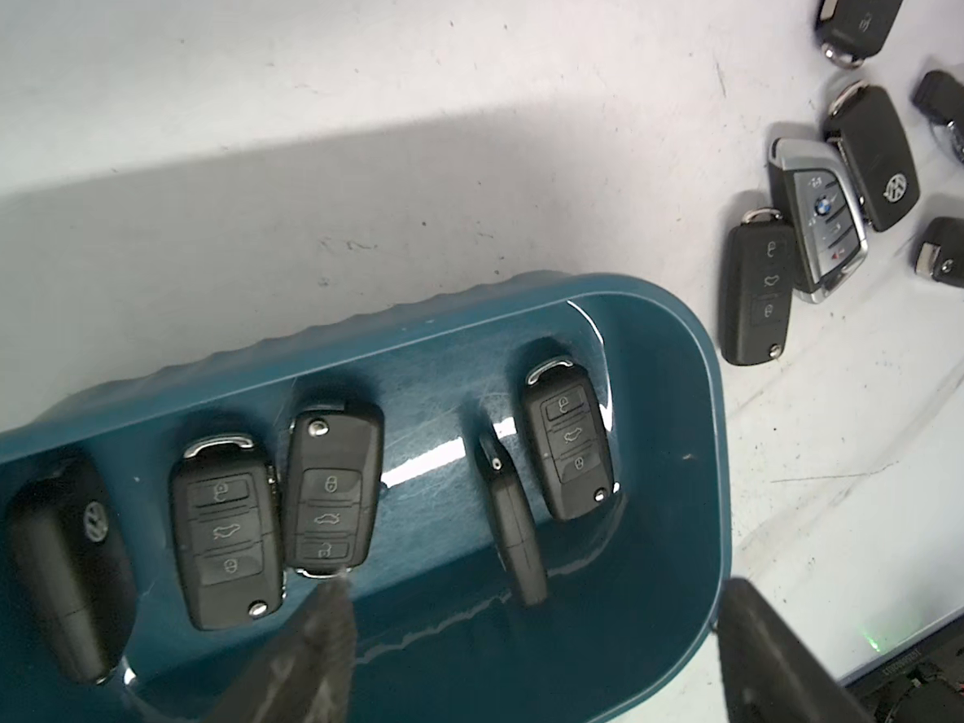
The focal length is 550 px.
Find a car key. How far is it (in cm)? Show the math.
Position in the image: (220, 479)
Edges: (217, 436), (234, 625)
Size in the image = sqrt((234 - 217)^2 + (625 - 436)^2) = 190 px
Real size: about 6.5 cm
Distance = focal length * real size / size in the image = 550 * 6.5 / 190 = 18.8 cm
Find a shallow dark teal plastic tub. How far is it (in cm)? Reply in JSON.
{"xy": [486, 679], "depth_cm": 21.7}
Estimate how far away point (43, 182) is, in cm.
16.5
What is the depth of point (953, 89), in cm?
26.1
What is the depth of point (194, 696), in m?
0.213
